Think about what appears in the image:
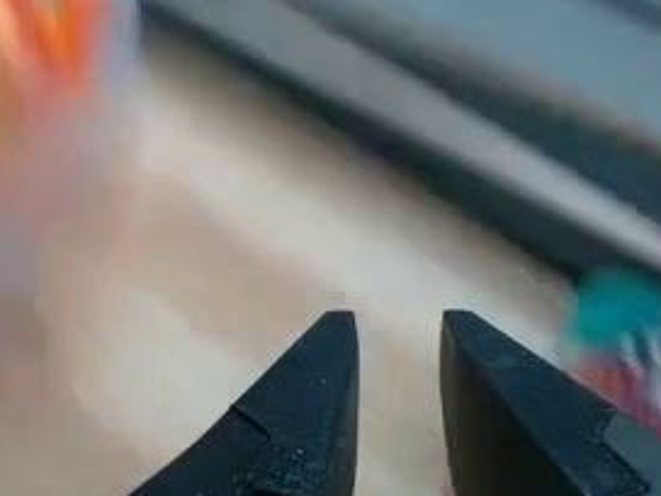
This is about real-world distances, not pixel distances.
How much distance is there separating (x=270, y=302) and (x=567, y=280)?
0.111m

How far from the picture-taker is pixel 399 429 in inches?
10.59

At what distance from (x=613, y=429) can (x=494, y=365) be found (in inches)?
0.70

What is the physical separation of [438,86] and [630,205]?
0.297 ft

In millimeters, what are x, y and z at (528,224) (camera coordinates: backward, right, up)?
(-296, 74, 9)

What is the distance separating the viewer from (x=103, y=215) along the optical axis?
0.303 metres

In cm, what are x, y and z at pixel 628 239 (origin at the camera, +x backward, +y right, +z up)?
(-29.4, 11.1, 0.3)

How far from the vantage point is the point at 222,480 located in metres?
0.063

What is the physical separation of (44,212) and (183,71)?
0.275 ft

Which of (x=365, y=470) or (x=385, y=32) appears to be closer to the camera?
(x=365, y=470)

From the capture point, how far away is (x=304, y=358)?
9.0cm

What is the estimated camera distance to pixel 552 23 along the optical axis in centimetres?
145.3

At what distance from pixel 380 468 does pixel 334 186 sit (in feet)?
0.362

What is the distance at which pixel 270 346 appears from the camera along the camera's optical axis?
281 millimetres

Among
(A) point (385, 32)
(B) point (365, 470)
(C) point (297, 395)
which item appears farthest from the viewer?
(A) point (385, 32)

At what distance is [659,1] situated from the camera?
1491 mm

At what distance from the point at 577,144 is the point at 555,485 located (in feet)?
0.910

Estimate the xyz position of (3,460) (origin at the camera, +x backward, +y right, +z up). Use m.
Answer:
(-0.259, -0.105, -0.068)

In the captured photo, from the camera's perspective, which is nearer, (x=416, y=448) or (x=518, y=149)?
(x=416, y=448)

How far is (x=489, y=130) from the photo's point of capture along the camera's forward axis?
1.040 feet

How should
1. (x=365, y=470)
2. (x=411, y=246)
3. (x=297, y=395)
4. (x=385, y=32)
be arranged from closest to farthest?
(x=297, y=395)
(x=365, y=470)
(x=411, y=246)
(x=385, y=32)

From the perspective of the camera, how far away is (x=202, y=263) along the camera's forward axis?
0.968ft
